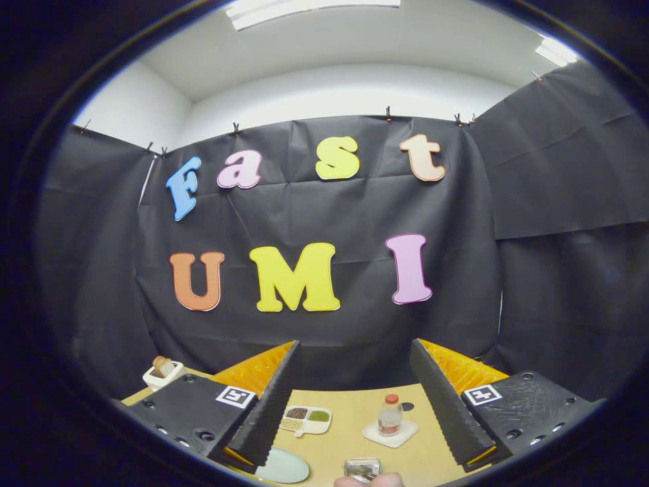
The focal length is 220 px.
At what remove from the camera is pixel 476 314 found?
714 millimetres

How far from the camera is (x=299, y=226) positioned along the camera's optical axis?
82.6cm

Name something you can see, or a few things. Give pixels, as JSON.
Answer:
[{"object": "small red-capped bottle", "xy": [390, 414]}, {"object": "wire cutlery holder", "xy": [362, 467]}, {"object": "white holder", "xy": [163, 373]}, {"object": "pale plate", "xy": [284, 467]}]

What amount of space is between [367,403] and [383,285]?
1.716ft

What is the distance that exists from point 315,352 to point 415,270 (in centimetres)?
54.6

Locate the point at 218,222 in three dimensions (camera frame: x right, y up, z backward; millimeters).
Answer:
(-457, 103, -849)

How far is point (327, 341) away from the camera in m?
0.765

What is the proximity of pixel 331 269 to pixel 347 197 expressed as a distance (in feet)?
1.055

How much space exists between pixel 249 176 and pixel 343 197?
430mm

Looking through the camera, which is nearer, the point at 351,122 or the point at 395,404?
the point at 395,404

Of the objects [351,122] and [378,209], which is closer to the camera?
[378,209]

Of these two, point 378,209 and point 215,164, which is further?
point 215,164

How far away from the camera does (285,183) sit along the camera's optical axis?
2.810ft

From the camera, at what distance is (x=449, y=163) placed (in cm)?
82.4

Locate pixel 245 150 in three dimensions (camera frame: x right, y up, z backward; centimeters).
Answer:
(-39.1, 49.5, -89.3)

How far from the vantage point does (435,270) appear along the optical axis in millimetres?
770

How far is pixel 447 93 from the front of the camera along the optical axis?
2.950 feet

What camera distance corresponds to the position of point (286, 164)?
86.7 centimetres
